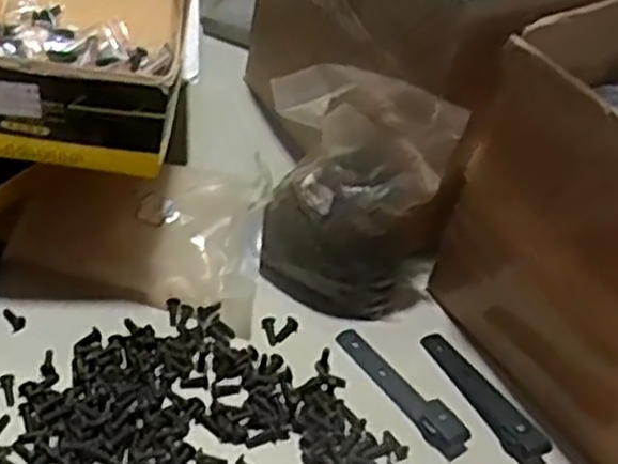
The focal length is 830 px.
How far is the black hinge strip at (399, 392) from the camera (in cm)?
61.4
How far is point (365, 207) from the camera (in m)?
0.611
